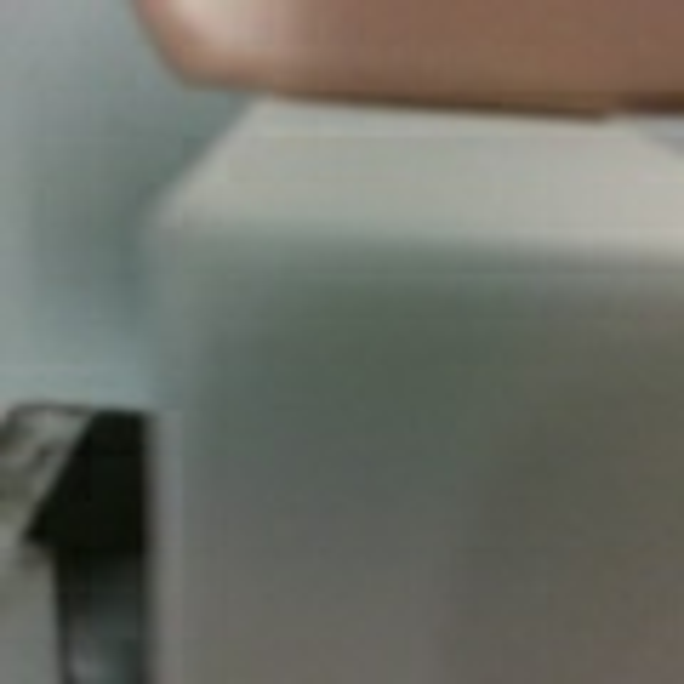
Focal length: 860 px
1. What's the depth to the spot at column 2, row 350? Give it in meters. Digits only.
0.174
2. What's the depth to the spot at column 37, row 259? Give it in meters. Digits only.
0.168
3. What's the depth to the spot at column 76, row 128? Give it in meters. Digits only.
0.157
